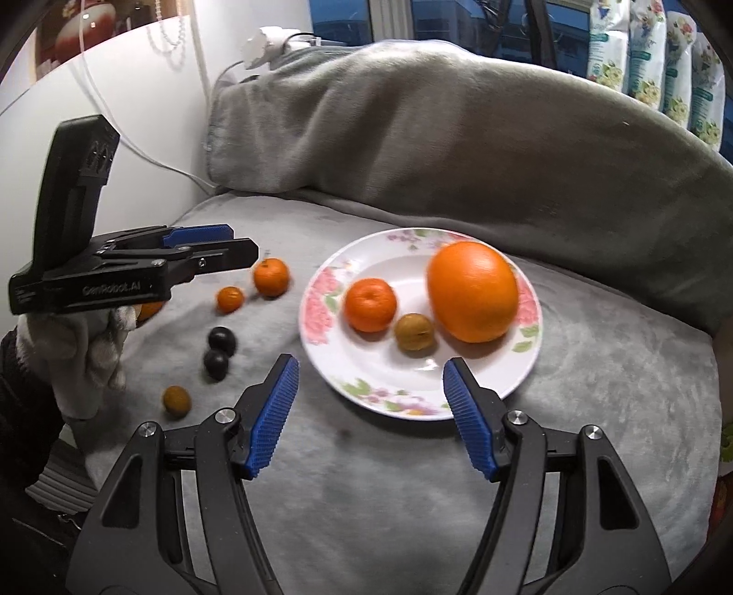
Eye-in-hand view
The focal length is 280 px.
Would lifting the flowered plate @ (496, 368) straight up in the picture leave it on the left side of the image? No.
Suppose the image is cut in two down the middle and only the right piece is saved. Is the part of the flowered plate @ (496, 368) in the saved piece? Yes.
